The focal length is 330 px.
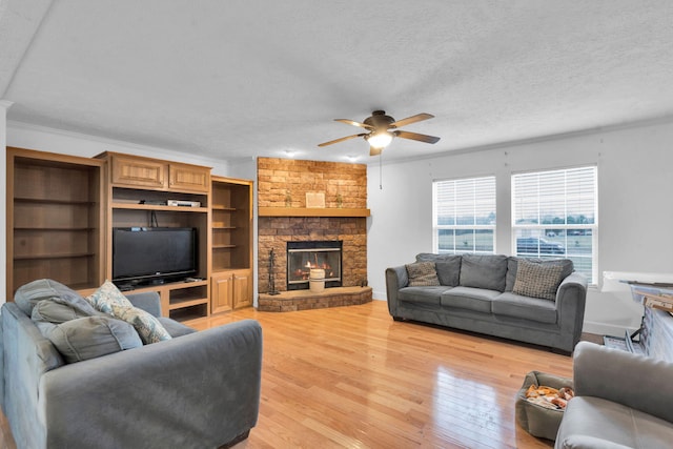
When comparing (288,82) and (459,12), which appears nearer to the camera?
(459,12)

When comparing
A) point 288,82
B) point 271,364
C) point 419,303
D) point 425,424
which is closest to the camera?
point 425,424

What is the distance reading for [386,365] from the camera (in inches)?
123

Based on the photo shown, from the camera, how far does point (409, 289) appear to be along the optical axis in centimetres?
450

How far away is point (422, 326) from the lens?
4379mm

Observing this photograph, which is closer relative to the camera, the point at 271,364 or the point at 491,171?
the point at 271,364

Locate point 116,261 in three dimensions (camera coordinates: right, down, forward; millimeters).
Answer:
(-2675, 447, 4055)

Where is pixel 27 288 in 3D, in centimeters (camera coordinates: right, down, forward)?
(-191, 40, 207)

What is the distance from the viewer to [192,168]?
4.69 m

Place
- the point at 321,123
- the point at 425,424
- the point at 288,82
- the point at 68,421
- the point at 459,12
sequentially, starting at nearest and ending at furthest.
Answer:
1. the point at 68,421
2. the point at 459,12
3. the point at 425,424
4. the point at 288,82
5. the point at 321,123

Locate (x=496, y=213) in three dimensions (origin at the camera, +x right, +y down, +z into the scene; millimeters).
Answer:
(2332, -153, 4855)

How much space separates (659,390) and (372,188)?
485cm

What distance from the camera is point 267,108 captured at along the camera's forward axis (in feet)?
10.8

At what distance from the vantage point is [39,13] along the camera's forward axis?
1.78m

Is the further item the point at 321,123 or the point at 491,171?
the point at 491,171

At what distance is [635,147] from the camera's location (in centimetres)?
385

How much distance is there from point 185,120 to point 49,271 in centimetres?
242

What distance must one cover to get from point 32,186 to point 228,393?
366 centimetres

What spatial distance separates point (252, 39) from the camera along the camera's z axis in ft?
6.79

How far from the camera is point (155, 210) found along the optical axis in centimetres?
474

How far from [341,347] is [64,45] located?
11.1ft

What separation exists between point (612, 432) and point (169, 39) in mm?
3046

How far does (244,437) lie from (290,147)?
12.2 feet
